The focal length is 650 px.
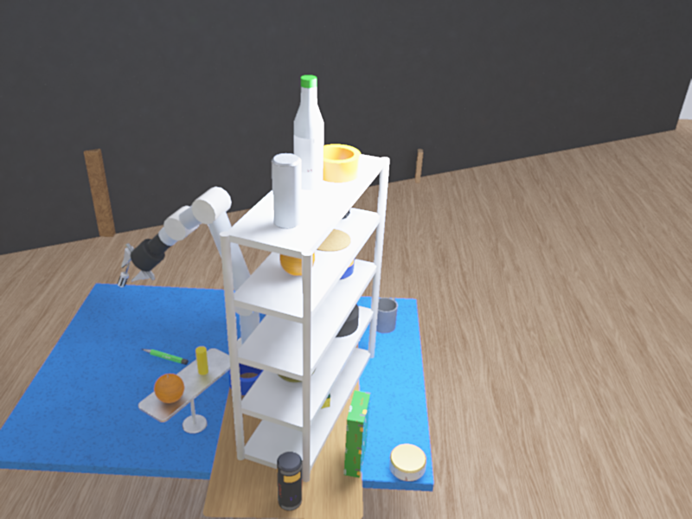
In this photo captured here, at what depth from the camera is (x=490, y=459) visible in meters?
2.428

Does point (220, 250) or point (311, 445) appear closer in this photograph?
point (311, 445)

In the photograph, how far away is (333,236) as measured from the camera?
1498 mm

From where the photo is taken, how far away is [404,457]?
1.498 meters

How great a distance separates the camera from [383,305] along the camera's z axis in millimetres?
1973

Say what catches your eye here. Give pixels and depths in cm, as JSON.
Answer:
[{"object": "can", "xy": [286, 190], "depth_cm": 118.3}, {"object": "box", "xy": [356, 433], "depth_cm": 141.2}, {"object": "bottle", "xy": [309, 136], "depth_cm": 131.0}]

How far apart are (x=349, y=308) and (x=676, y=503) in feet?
5.190

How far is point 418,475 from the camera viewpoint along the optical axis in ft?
4.845

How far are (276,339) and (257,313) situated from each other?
1.163ft

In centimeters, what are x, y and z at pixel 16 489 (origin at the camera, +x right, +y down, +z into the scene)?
(-114.0, 79.5, 224.4)

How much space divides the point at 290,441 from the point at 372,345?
390 millimetres

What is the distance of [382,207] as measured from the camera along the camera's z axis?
158.8cm

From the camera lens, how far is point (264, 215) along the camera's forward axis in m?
1.271

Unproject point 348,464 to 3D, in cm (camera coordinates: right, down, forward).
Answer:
(0.5, 46.6, 146.9)

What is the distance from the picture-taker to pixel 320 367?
1560 millimetres

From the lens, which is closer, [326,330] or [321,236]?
[321,236]

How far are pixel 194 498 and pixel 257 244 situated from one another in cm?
139.7
